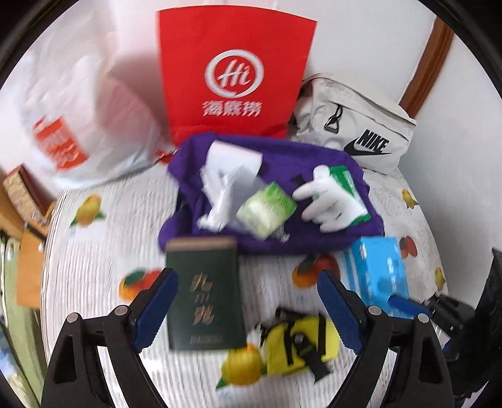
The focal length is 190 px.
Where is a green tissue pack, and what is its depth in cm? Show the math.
Position in the image: (266, 212)
Opposite edges: (251, 196), (281, 226)
Apparent span = √((281 − 251)² + (226 − 196)²) = 42 px
Real span ≈ 5.8 cm
Depth = focal length × real span ÷ apparent span = 190 × 5.8 ÷ 42 = 26.2 cm
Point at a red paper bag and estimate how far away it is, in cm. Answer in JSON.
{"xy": [235, 72], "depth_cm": 22.7}
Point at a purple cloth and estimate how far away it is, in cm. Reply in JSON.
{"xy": [282, 156], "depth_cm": 36.1}
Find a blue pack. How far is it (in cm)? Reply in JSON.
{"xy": [376, 270], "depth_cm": 21.6}
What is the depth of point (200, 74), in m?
0.222
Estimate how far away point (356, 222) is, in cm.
30.3
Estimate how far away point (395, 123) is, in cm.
32.1
